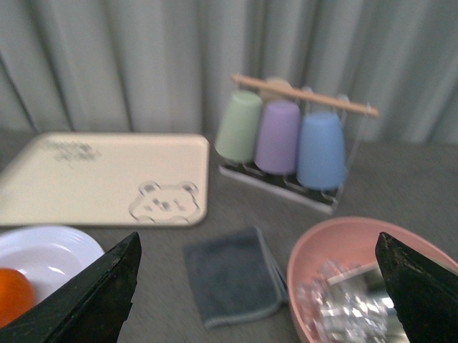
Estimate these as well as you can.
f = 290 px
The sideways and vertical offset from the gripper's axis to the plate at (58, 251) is 25 centimeters to the left and 22 centimeters down.
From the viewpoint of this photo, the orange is 31 centimeters away.
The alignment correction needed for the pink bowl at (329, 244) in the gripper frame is 12 centimeters to the right and 19 centimeters down.
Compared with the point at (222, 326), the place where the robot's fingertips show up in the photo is higher.
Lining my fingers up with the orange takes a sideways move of 25 centimeters to the left.
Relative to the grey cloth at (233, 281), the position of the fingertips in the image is higher.
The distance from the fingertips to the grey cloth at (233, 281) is 31 centimeters.
